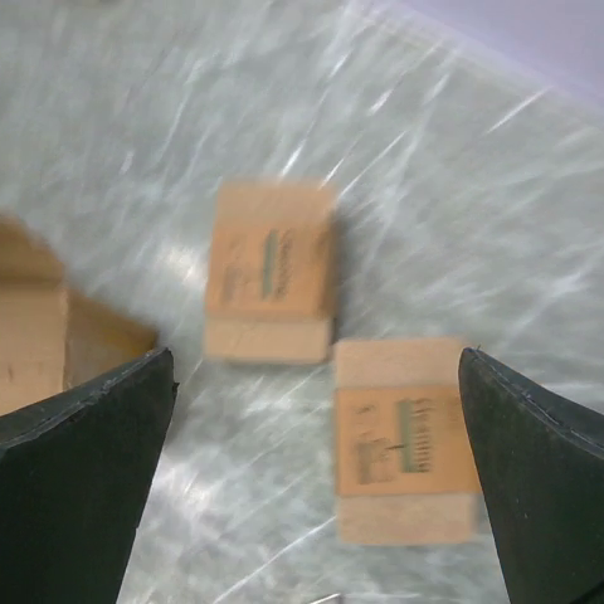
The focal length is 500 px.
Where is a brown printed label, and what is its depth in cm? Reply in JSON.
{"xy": [403, 439], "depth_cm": 36.0}
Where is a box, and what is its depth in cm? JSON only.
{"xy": [405, 472], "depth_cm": 35.5}
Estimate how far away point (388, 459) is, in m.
0.36
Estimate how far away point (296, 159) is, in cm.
47.2
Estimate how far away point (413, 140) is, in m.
0.47
